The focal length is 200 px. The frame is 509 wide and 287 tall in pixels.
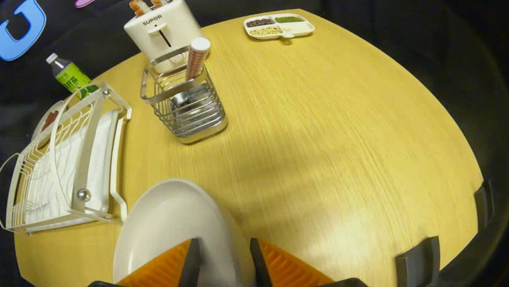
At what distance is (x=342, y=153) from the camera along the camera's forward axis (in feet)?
0.700

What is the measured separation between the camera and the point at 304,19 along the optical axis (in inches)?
15.65

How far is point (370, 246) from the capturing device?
149 millimetres

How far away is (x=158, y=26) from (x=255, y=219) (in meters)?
0.381

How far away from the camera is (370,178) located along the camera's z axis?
0.626 ft

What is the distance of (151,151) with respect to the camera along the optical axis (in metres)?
0.266

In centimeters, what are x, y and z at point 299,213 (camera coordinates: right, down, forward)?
(4.6, 7.7, 18.4)

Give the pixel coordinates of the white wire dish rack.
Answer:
(62,160)

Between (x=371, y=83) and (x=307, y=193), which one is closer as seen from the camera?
(x=307, y=193)

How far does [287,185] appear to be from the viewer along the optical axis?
8.04 inches

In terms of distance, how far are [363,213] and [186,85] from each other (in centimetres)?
23.0

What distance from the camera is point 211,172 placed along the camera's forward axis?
0.748 feet

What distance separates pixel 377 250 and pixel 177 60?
0.454m

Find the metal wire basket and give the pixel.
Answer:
[188,104]

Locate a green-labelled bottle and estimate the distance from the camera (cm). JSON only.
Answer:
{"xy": [69, 74], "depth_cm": 30.0}

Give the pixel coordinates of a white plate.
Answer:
[172, 228]

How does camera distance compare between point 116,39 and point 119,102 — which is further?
point 116,39

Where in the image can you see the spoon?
[198, 55]

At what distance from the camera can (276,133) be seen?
0.244 m

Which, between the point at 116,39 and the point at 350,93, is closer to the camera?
the point at 350,93

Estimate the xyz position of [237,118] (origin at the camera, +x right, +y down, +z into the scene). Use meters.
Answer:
(-0.021, -0.039, 0.269)

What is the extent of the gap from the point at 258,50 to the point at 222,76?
107mm

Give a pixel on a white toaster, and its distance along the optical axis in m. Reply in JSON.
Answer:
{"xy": [164, 27], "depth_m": 0.276}
